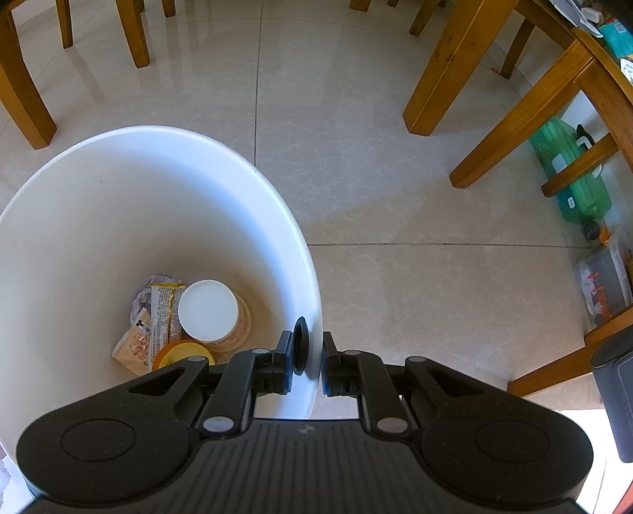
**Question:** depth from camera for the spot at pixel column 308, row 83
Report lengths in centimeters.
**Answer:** roughly 43.0 centimeters

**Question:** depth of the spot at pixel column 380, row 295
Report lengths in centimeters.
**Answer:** roughly 36.5 centimeters

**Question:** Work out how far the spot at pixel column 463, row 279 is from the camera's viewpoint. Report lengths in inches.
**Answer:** roughly 15.7 inches

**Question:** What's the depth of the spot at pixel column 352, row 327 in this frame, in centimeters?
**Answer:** roughly 34.7 centimeters

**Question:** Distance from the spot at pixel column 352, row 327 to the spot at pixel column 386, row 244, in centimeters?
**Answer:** roughly 11.9 centimeters

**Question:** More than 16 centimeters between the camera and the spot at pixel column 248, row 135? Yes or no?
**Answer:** yes

